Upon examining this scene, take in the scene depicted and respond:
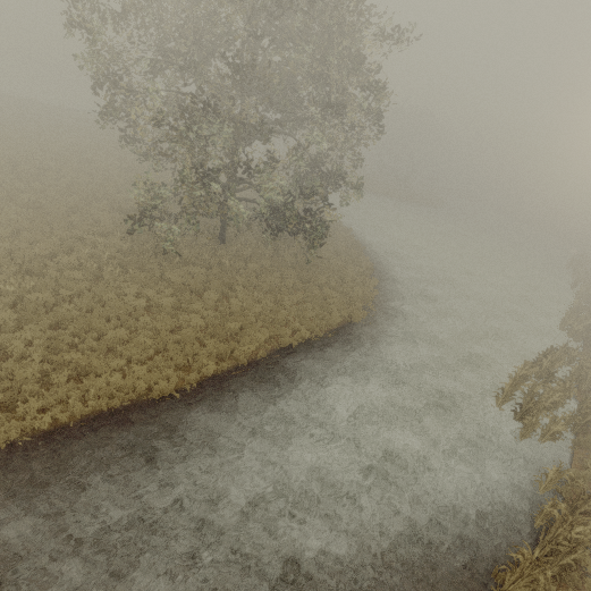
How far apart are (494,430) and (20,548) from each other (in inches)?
609

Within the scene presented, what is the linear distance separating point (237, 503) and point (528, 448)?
11.7 m

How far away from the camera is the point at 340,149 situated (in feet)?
72.7

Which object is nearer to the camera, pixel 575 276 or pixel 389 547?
pixel 389 547

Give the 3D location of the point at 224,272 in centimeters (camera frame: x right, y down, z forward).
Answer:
(-366, -110, 1896)

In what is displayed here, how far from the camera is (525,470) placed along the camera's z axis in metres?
12.7

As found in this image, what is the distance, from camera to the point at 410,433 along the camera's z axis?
13.0 meters

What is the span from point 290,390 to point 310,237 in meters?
8.46

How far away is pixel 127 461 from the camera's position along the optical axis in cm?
937

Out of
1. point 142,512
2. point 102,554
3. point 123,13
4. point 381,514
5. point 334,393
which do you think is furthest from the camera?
point 123,13

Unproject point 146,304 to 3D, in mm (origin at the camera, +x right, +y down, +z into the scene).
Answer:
(-6180, 438, 15293)

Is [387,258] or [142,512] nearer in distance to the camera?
[142,512]

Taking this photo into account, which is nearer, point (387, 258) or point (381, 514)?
point (381, 514)

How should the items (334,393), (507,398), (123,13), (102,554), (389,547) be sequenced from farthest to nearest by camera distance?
(123,13)
(507,398)
(334,393)
(389,547)
(102,554)

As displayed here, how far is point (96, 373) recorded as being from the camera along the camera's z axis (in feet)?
37.6

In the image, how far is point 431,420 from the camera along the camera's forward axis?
45.7 ft

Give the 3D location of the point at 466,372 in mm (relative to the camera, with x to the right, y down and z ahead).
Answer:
(8558, 3895, 17682)

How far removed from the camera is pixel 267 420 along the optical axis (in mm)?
11774

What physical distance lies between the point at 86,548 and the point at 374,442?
28.1ft

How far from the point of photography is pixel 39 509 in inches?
311

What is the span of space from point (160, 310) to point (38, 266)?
16.8 feet
